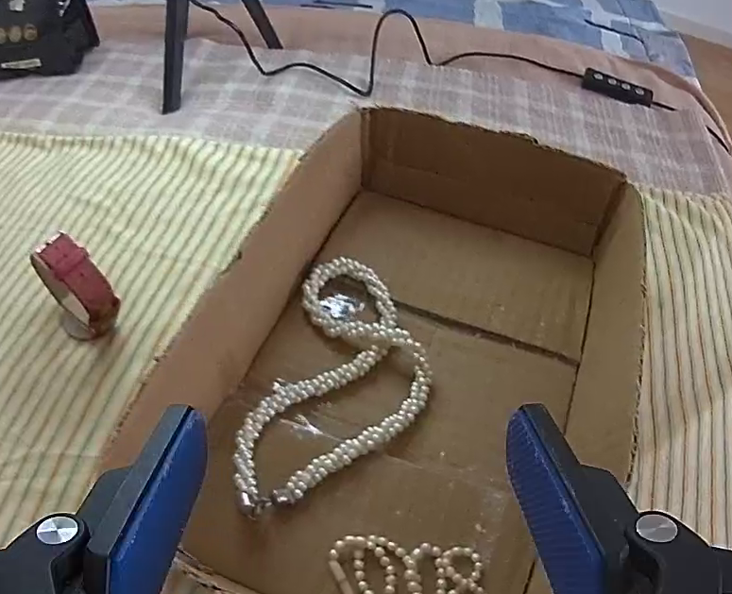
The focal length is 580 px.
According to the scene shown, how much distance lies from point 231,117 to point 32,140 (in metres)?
0.166

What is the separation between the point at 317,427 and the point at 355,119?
171 mm

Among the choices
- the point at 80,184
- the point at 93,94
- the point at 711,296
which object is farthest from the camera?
the point at 93,94

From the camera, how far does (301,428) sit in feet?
0.844

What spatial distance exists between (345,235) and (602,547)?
276 mm

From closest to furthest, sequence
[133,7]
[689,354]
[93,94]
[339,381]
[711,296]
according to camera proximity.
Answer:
[339,381], [689,354], [711,296], [93,94], [133,7]

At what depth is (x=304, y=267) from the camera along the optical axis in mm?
310

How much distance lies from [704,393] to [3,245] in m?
0.434

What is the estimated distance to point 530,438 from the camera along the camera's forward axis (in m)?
0.103

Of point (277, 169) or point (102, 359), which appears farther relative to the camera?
point (277, 169)

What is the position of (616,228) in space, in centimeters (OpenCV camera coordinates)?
(14.0, -3.7, 30.2)

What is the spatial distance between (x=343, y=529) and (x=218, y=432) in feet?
0.235

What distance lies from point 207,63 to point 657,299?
1.366 feet

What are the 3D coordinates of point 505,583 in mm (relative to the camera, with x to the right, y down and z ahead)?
(57, 118, 213)

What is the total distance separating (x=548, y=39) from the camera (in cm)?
54.3

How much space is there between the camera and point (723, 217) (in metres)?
0.361

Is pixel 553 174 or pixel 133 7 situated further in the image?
pixel 133 7

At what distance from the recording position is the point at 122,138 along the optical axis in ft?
1.290

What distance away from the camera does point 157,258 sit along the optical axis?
32.8 cm

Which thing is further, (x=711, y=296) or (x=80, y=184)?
(x=80, y=184)

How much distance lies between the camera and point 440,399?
272 millimetres

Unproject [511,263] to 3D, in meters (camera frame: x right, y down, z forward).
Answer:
(0.083, -0.019, 0.326)

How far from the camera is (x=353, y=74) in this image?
47.3cm
